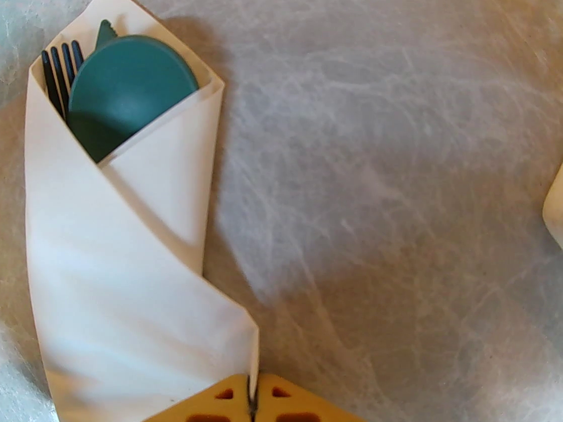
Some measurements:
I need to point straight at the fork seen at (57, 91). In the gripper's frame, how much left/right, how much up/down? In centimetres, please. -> Left: 6.9 centimetres; up: 7.7 centimetres.
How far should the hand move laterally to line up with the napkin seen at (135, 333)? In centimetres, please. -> Left: 3.7 centimetres.
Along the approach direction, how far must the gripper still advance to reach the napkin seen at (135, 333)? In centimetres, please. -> Around 1.0 centimetres.
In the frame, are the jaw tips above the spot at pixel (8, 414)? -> Yes.
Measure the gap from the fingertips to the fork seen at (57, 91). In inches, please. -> Around 4.5 inches.
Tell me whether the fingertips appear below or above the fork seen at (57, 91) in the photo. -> Below.
